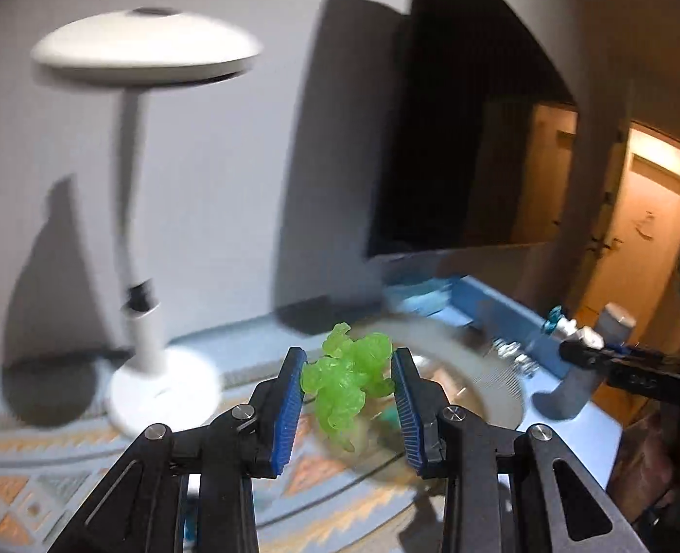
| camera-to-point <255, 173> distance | 370 millimeters |
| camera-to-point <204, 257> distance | 380 millimeters |
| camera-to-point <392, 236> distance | 416 millimeters |
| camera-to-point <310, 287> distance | 514 millimeters |
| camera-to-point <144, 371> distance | 313 millimeters |
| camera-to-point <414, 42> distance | 292 millimeters |
